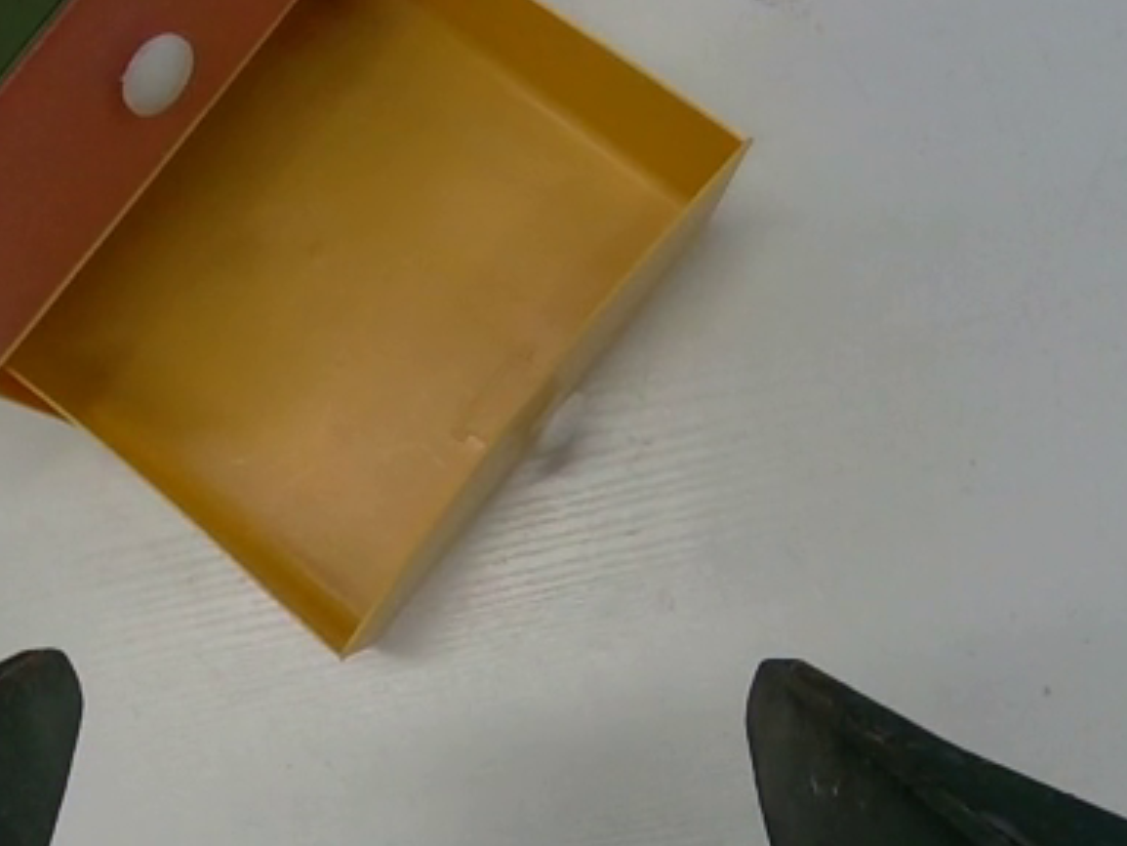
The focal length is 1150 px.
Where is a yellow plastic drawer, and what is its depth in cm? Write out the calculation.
Pixel: (332, 323)
Opposite edges: (184, 508), (564, 25)
Apparent size = sqrt((564 - 184)^2 + (508 - 25)^2) = 615 px
Actual size: about 19.0 cm
Depth = focal length * actual size / apparent size = 1150 * 19.0 / 615 = 35.5 cm
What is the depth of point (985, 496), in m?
0.358
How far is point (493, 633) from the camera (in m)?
0.370
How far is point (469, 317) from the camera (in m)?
0.376
